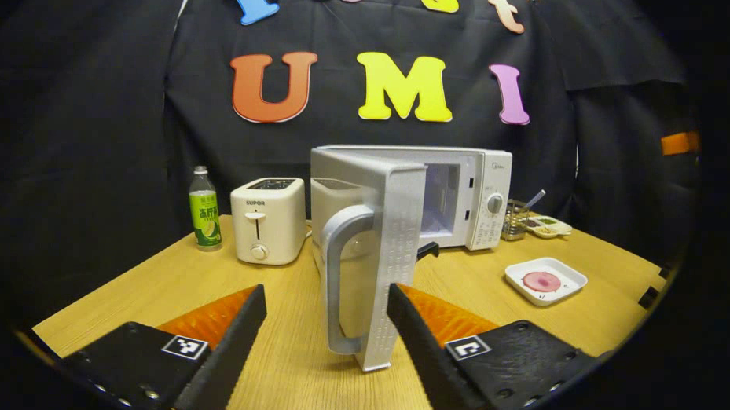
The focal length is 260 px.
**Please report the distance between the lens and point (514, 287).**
36.4 cm.

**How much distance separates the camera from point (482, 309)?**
31.7 cm.

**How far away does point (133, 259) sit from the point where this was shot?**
53.2 cm.

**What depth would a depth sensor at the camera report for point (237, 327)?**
9.2 cm.

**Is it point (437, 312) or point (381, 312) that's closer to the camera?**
Point (437, 312).

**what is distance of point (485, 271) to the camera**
43.2 cm.

